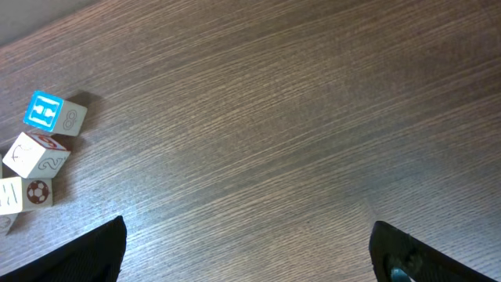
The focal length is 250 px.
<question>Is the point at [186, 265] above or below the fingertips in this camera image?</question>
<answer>Below.</answer>
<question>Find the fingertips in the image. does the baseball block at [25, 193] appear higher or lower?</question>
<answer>Higher.</answer>
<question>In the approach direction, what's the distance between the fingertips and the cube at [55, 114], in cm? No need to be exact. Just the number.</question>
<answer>13</answer>
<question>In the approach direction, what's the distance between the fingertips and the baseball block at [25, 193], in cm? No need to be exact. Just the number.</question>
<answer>10</answer>
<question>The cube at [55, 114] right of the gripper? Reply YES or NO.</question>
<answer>NO.</answer>
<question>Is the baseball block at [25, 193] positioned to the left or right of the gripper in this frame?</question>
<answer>left</answer>
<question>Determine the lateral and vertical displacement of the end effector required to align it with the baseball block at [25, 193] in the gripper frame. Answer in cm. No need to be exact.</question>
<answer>19 left; 6 down</answer>
